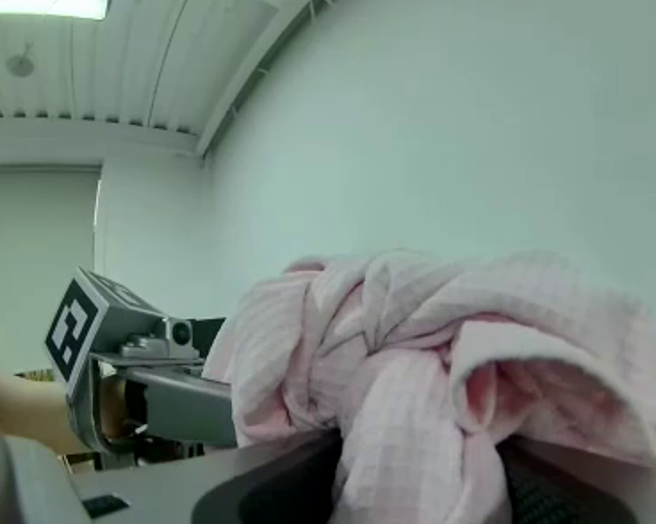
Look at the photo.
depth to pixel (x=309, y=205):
126.6 cm
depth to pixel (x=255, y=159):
194.9 cm
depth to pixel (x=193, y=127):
319.3 cm
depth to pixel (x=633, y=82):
27.6 cm
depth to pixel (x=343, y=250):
103.1 cm
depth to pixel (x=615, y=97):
31.3 cm
